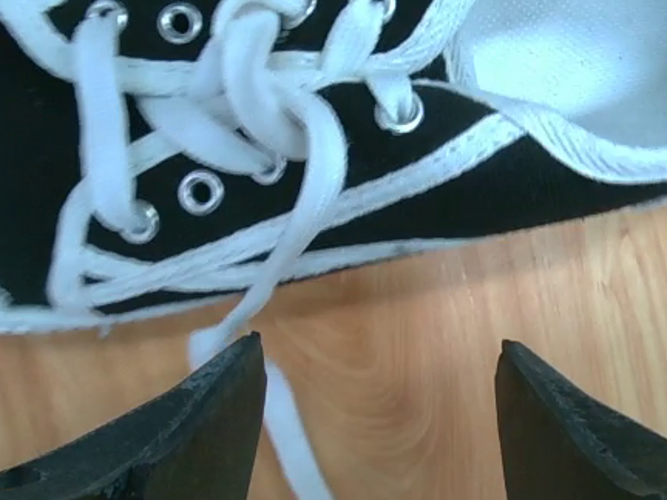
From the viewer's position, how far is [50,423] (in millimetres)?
195

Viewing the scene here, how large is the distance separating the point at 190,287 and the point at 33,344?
0.241 feet

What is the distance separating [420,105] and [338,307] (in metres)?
0.089

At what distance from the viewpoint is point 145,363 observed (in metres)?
0.195

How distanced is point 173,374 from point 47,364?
0.035m

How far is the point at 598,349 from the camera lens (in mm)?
201

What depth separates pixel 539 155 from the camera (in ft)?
0.385

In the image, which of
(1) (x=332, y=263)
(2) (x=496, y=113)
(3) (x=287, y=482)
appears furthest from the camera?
(3) (x=287, y=482)

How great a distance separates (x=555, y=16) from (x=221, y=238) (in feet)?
0.304

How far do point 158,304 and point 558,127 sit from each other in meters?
0.094

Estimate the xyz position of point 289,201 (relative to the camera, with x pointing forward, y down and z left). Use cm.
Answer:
(13.6, -1.0, 0.9)

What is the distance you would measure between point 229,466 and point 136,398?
9.3 cm

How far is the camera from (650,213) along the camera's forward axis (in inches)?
7.84

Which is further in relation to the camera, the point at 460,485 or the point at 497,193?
the point at 460,485

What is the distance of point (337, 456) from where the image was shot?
20.0 centimetres

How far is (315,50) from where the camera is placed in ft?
0.412

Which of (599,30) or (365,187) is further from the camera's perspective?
(599,30)

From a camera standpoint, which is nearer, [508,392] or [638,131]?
[508,392]

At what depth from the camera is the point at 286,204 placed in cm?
13.6

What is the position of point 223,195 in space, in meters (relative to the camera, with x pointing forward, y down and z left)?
(0.139, -0.011, 0.022)

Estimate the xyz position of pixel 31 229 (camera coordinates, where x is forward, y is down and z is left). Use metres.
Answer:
(0.151, -0.004, 0.065)

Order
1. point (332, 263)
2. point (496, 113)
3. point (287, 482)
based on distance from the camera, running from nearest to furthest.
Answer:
point (496, 113) → point (332, 263) → point (287, 482)

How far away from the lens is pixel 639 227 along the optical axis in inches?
7.85
